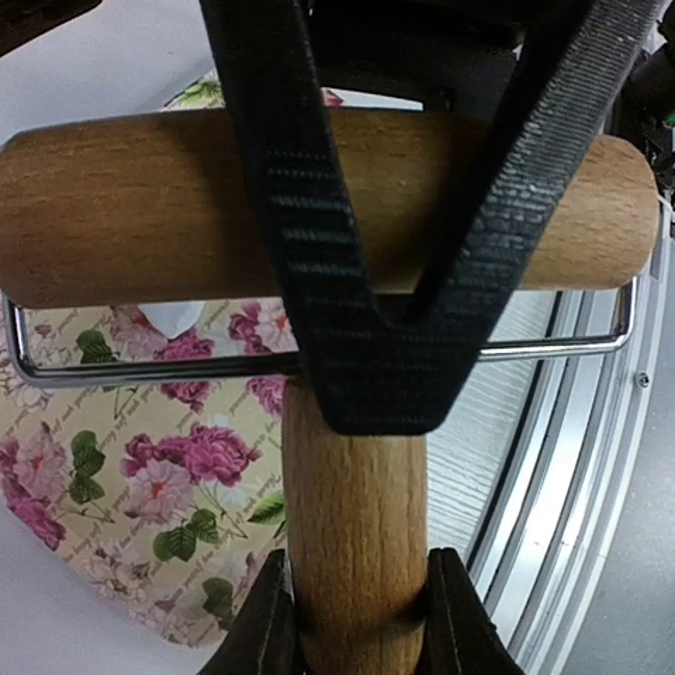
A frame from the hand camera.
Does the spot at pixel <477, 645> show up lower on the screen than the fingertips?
yes
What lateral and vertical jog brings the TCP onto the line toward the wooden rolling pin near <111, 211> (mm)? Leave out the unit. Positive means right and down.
(-33, -77)
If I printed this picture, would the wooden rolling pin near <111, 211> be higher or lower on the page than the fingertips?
higher
